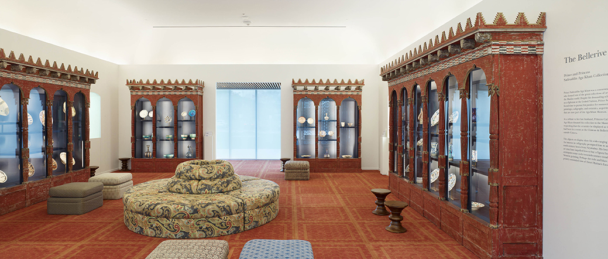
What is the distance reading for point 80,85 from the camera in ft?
24.9

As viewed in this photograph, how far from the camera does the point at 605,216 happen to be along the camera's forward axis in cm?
307

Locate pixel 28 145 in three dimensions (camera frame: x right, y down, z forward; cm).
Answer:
(-543, 32, 638)

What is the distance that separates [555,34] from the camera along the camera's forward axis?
11.7 ft

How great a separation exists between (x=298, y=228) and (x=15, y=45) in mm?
7494

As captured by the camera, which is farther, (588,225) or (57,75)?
(57,75)

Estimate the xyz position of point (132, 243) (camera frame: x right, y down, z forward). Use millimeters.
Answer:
(-2381, 1581, 4496)

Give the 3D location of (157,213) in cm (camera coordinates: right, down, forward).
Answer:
(-212, 120, 466)

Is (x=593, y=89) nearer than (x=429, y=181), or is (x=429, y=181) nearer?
(x=593, y=89)

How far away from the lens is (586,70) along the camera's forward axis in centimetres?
322

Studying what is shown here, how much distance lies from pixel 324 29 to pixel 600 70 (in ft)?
30.1

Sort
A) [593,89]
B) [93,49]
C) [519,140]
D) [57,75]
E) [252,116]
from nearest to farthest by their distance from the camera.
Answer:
[593,89] < [519,140] < [57,75] < [93,49] < [252,116]

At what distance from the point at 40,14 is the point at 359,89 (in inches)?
338

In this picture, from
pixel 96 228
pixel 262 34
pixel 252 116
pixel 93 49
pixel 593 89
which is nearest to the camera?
pixel 593 89

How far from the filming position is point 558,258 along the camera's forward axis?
3592mm

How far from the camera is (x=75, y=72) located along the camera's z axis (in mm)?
7227

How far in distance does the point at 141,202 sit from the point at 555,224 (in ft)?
17.6

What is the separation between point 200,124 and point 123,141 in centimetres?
281

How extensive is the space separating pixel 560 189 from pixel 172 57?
38.1 ft

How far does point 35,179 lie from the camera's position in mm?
6594

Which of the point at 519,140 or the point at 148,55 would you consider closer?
the point at 519,140

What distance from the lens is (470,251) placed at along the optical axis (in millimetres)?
4203

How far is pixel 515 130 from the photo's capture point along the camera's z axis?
3723 mm
